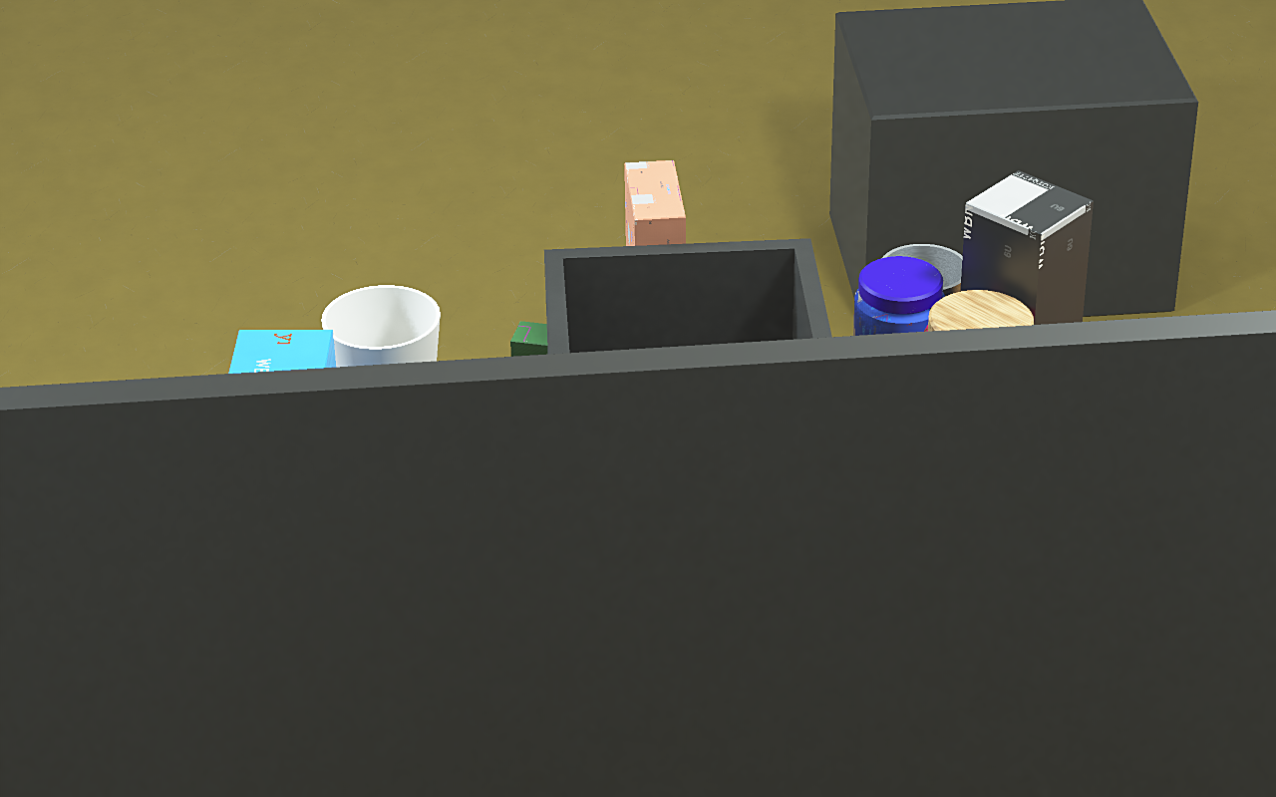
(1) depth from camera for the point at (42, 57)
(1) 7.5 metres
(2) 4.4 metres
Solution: 2
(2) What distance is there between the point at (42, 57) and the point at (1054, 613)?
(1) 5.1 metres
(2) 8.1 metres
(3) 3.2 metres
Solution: 3
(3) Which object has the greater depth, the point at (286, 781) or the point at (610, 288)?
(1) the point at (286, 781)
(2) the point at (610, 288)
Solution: 2
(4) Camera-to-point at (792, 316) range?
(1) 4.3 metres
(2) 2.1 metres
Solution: 2
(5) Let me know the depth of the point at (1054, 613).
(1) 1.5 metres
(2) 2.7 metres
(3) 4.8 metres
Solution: 1
